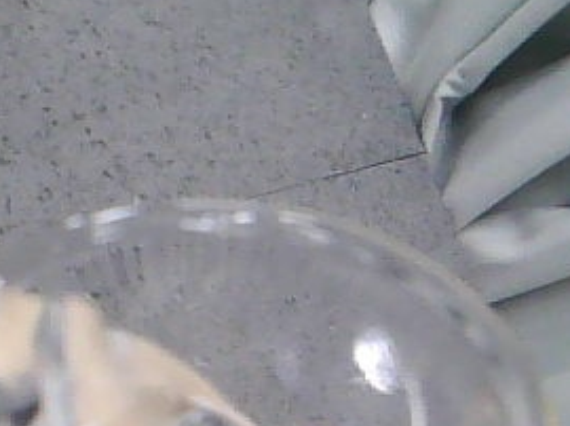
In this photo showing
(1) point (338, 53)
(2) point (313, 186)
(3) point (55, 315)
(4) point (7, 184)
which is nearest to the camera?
(3) point (55, 315)

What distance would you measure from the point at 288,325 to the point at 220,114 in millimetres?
320

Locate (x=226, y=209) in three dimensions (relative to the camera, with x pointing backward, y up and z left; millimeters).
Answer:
(-112, 0, 6)

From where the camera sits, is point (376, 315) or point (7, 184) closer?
point (376, 315)

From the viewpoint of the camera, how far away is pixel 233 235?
0.301 feet

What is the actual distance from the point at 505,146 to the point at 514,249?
0.051 m

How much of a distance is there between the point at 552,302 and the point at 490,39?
140 millimetres

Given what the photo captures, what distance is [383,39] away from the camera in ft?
1.803

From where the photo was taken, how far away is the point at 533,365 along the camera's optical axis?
0.554m

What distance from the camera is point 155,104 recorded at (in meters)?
0.379

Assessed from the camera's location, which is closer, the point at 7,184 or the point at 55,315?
the point at 55,315

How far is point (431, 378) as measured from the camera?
3.64 inches

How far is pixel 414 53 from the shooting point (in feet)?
1.789

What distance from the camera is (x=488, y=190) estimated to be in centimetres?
52.8

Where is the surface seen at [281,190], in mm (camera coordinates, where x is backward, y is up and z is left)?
(-425, 9, 1)

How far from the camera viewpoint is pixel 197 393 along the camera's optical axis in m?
0.093

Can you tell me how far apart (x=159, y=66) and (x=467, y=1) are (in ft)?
0.626

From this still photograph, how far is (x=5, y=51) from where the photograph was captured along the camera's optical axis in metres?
0.327

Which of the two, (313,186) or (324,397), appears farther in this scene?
(313,186)

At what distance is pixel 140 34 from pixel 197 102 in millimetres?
34

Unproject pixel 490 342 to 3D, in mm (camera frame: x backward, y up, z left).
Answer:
(-103, -13, -20)

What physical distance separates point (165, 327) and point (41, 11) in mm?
277

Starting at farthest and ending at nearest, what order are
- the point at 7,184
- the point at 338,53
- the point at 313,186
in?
the point at 338,53 > the point at 313,186 > the point at 7,184
